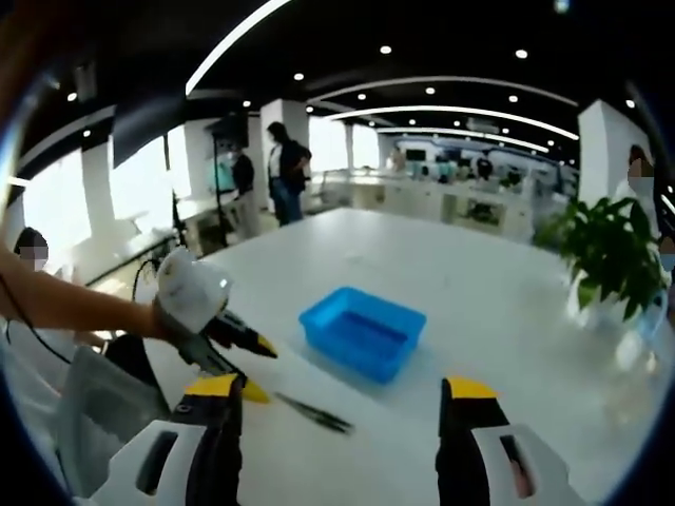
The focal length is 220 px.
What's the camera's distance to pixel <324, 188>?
8.6ft.
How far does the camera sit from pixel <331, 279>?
1.8ft.
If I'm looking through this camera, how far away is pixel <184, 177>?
9.7ft.
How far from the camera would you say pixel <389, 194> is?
8.6ft.
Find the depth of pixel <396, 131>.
15.6ft.
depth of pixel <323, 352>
1.1ft.
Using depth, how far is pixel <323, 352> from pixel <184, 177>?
13.5ft.
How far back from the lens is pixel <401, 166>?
14.4ft.
